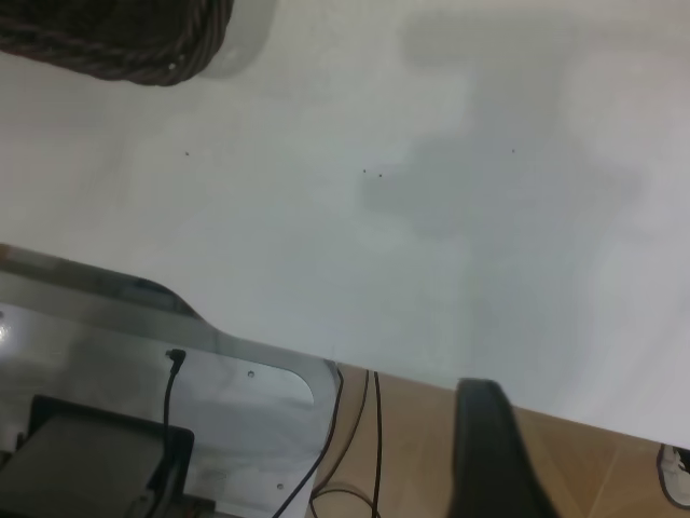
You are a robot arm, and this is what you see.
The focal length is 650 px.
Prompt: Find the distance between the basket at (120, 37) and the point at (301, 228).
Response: 15 centimeters

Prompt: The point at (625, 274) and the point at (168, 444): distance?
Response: 57 centimeters

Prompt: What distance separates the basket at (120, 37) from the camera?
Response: 31 centimeters

